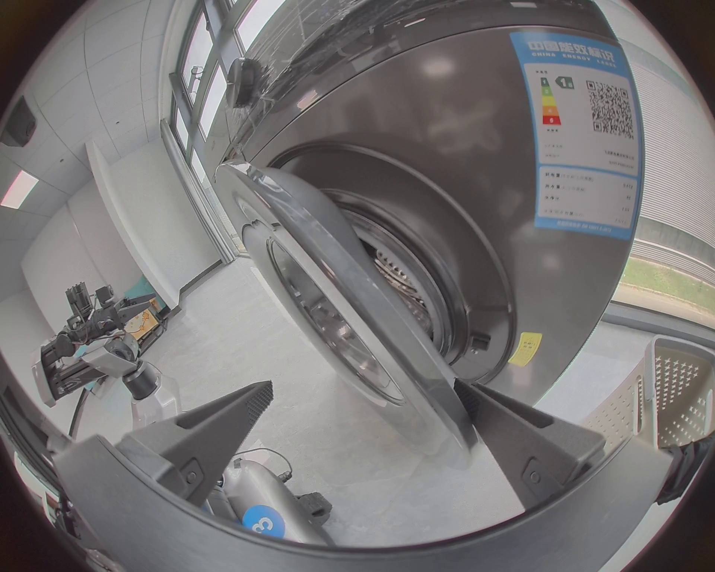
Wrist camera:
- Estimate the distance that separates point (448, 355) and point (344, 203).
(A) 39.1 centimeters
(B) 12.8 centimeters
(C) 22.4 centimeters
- (C) 22.4 centimeters
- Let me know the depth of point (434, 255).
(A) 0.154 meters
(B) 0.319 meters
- (A) 0.154 meters
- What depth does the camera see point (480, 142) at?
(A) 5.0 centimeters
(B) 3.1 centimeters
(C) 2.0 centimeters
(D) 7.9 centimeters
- (D) 7.9 centimeters
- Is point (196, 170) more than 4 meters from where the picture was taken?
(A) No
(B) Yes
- (A) No
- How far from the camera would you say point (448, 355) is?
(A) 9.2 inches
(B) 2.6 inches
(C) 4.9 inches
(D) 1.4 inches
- (A) 9.2 inches
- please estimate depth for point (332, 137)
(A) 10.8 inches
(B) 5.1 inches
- (B) 5.1 inches
